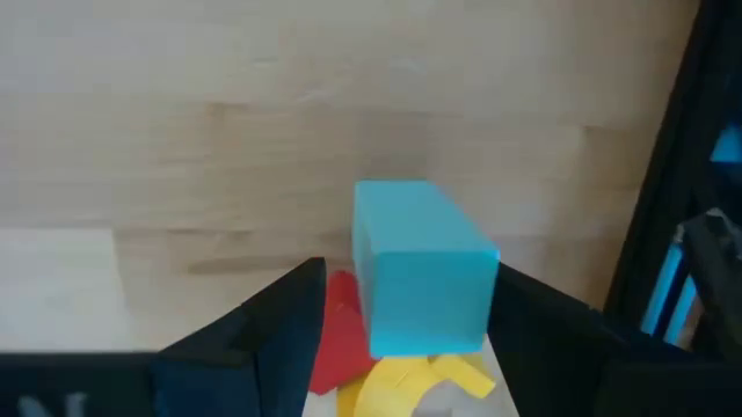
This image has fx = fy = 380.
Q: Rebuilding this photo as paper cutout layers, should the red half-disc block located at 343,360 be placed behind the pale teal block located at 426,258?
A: Yes
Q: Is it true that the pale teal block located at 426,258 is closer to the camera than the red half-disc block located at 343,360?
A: Yes
